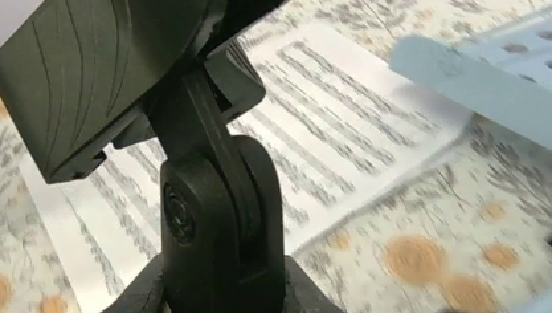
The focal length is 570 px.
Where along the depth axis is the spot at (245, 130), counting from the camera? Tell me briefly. The distance between the lens and the spot at (245, 130) is 0.485 metres.
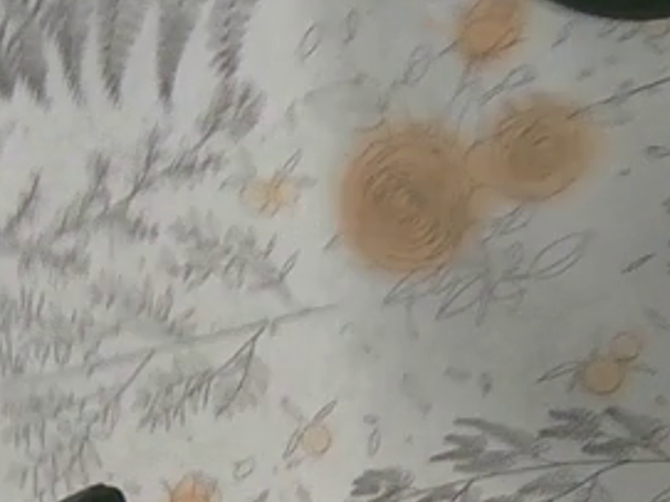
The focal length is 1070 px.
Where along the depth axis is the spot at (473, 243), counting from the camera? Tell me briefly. The distance between the lens and the spot at (473, 243) is 0.314 metres.
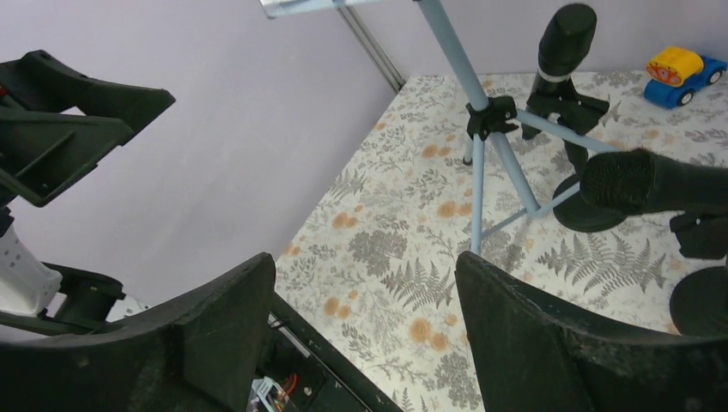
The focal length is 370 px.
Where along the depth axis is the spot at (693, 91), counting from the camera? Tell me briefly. The distance between the lens and the spot at (693, 91) is 0.559 metres.
